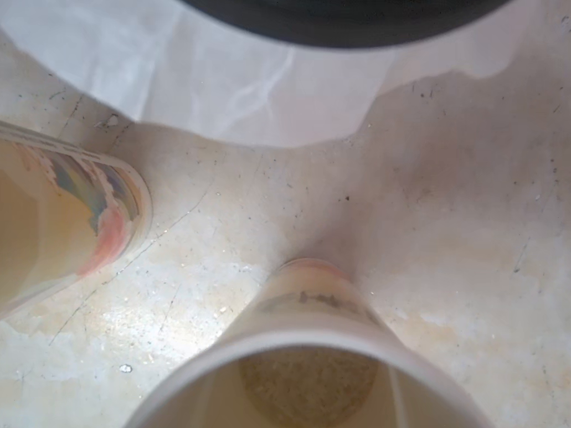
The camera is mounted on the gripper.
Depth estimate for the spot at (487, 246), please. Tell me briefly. Its depth is about 218 millimetres.
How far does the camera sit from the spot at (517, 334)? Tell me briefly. Roughly 219 millimetres.
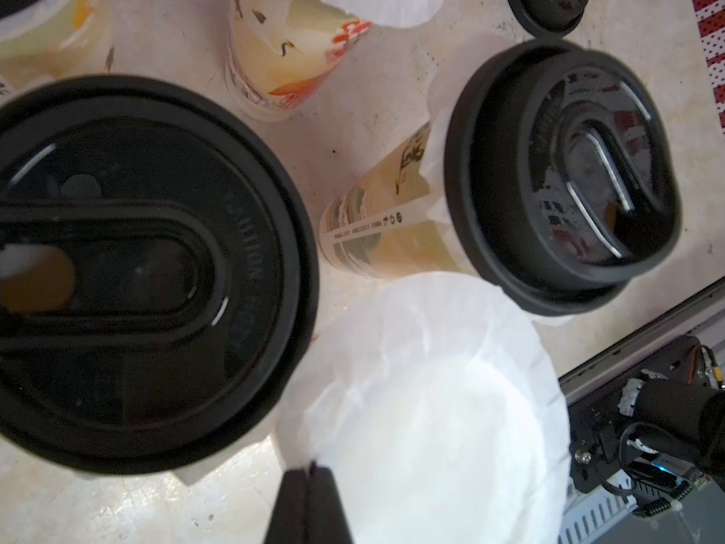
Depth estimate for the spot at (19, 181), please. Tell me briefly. Its depth is about 66 millimetres.
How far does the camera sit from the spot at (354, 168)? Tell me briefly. Roughly 308 millimetres.
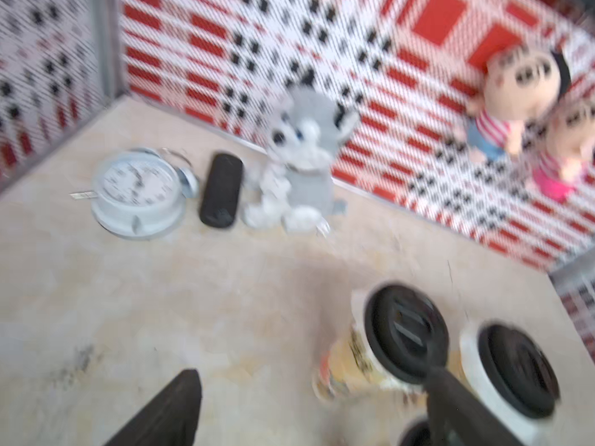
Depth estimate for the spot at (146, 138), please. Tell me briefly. Its depth is about 534 millimetres.
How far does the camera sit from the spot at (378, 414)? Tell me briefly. Roughly 381 millimetres.
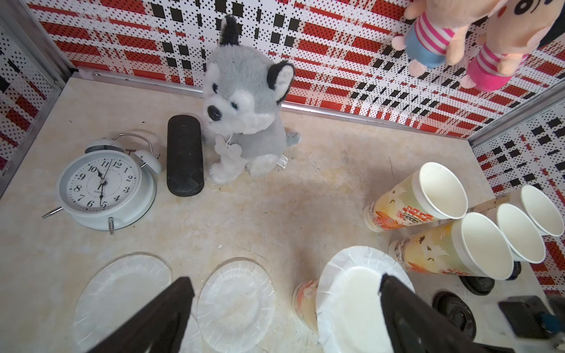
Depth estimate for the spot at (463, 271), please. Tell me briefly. Its depth is about 298 millimetres.
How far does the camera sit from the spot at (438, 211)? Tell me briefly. Roughly 290 millimetres.
